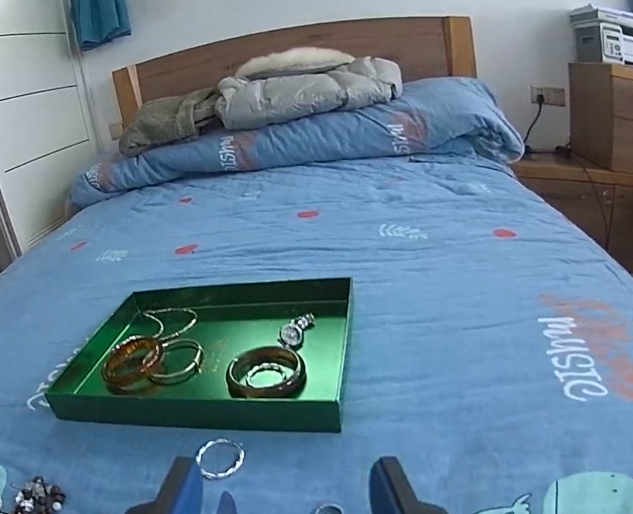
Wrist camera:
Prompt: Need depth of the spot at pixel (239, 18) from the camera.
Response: 1.70 m

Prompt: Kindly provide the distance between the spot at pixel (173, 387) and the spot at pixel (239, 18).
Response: 1.76 m

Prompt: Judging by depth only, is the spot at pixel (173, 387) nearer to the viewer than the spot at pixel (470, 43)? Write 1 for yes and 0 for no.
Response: 1

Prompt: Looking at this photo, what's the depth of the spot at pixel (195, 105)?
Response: 1.43 m

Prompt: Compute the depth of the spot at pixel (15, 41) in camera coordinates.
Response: 1.37 m

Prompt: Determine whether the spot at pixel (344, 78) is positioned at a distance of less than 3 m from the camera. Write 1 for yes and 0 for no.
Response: 1

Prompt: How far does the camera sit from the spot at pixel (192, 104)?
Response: 1.43 m

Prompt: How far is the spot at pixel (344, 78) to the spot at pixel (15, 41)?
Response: 1.37 m

